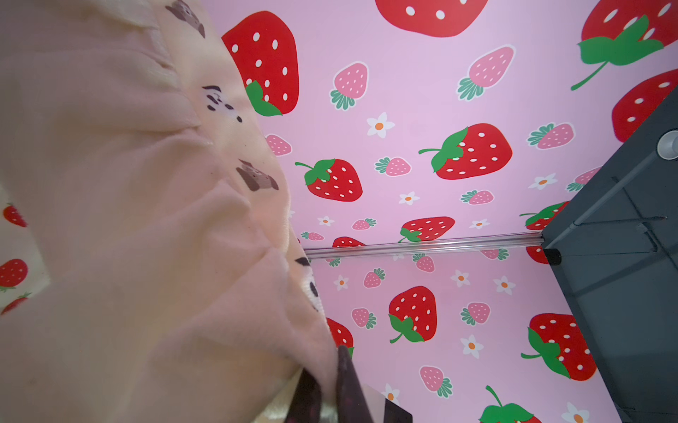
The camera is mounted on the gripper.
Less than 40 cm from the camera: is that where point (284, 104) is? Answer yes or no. no
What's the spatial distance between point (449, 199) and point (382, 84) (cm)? roughly 40.8 cm
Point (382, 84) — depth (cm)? Point (382, 84) sits about 45.4 cm away.
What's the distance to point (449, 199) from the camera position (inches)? Approximately 28.0 in.
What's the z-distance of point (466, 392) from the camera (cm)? Roughly 69.2 cm.
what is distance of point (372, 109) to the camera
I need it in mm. It's about 496 mm away.
